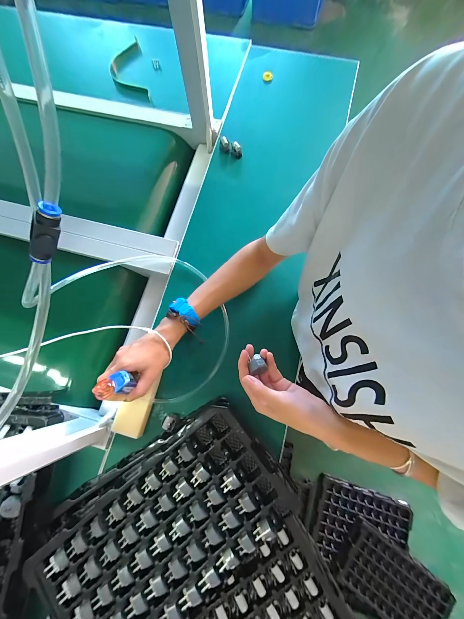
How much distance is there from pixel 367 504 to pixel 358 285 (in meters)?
1.215

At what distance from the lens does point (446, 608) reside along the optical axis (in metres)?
0.887

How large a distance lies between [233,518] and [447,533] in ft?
4.290

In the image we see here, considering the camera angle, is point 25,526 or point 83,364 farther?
point 83,364

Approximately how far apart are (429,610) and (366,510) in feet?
1.101

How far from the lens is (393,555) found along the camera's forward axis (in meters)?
0.940

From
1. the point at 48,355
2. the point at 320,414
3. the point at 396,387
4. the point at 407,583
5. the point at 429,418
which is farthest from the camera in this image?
the point at 407,583

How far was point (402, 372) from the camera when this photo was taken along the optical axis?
0.720 ft

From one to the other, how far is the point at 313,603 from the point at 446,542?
3.848ft

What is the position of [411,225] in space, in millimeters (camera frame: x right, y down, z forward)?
(141, -65, 190)

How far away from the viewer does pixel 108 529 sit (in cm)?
35.7

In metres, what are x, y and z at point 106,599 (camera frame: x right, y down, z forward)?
(-0.174, 0.402, 0.337)

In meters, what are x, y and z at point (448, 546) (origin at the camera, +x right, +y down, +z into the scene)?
(0.916, 1.000, 1.027)

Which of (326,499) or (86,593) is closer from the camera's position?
(86,593)

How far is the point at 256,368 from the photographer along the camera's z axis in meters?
0.325

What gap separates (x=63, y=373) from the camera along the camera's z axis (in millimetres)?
495

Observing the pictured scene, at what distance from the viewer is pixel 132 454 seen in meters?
0.425

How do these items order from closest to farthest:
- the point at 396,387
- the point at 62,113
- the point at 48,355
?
the point at 396,387, the point at 48,355, the point at 62,113

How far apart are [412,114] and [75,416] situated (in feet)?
2.000

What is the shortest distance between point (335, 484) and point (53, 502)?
105.1 centimetres

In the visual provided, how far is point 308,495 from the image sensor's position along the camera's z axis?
1.013 meters

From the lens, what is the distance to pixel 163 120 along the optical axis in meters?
0.653

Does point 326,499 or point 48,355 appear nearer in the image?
point 48,355
